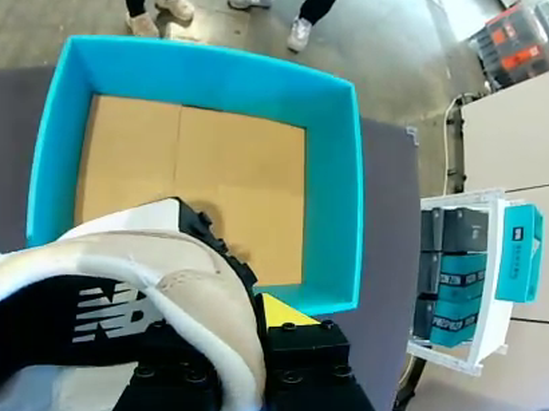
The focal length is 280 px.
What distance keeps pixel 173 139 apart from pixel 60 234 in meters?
0.209

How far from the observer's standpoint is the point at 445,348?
110.7 cm

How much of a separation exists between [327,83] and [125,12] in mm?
1383

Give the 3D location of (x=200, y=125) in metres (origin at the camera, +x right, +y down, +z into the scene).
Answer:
(-0.111, -0.121, 0.401)

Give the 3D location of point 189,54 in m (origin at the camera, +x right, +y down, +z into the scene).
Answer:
(-0.095, -0.174, 0.280)

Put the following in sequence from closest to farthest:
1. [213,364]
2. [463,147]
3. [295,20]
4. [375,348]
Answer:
1. [213,364]
2. [375,348]
3. [295,20]
4. [463,147]

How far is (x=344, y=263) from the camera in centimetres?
35.7

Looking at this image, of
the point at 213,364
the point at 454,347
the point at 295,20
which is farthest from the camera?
the point at 295,20

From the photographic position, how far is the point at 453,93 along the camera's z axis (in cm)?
217.1

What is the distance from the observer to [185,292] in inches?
3.04

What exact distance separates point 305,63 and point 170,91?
1.342 meters

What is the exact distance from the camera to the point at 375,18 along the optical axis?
5.993ft

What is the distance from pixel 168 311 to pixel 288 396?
4.2 cm

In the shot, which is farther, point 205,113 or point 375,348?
point 375,348

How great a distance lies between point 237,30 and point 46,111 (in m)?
1.409

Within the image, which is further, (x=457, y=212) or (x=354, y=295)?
(x=457, y=212)

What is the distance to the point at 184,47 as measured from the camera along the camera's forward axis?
0.268 metres

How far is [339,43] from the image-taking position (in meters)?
1.610

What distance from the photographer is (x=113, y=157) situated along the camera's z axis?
1.140 feet

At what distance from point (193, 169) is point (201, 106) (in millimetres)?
101

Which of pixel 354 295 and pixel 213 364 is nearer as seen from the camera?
pixel 213 364

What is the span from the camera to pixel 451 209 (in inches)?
46.84

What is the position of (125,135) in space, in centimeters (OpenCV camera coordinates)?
(-21.3, -10.0, 35.5)
